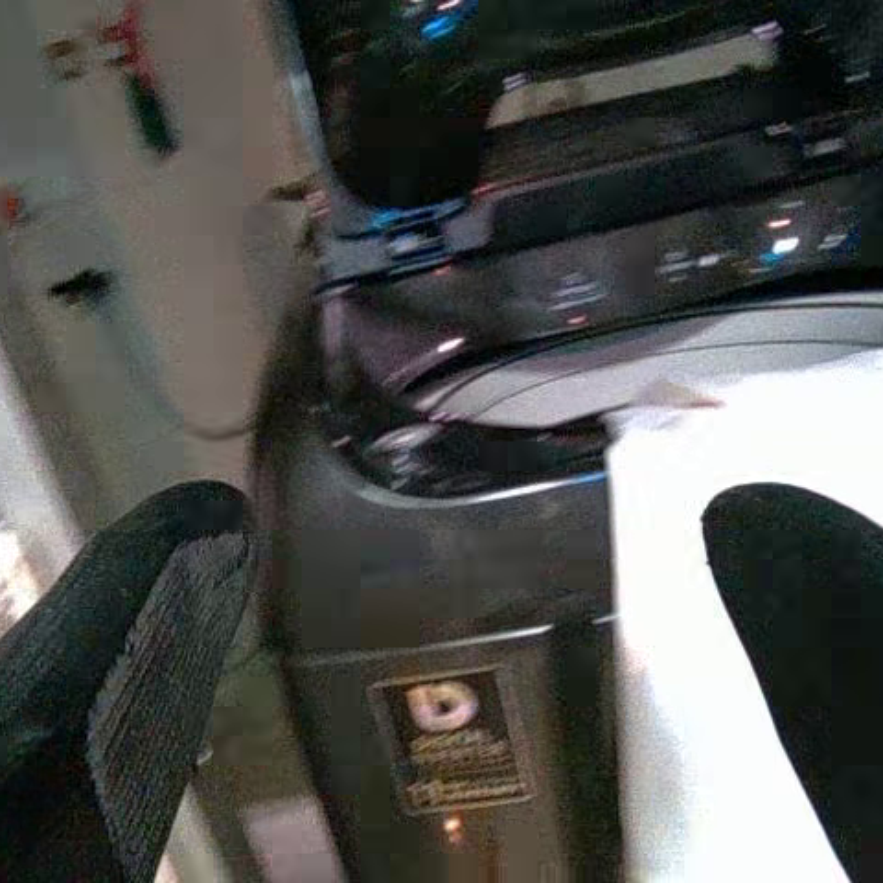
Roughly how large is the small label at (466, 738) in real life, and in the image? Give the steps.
Actual span ≈ 4.9 cm
Edges: (390, 753), (520, 728)
Apparent span = √((520 − 390)² + (753 − 728)²) = 132 px
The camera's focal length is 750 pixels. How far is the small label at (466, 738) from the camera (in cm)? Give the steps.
Distance from the camera = focal length × actual span ÷ apparent span = 750 × 4.9 ÷ 132 = 27.8 cm
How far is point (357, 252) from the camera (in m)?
0.515
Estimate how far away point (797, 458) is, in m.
0.236
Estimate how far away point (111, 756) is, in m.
0.063
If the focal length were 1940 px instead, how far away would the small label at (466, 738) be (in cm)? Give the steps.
Distance from the camera = focal length × actual span ÷ apparent span = 1940 × 4.9 ÷ 132 = 72.0 cm
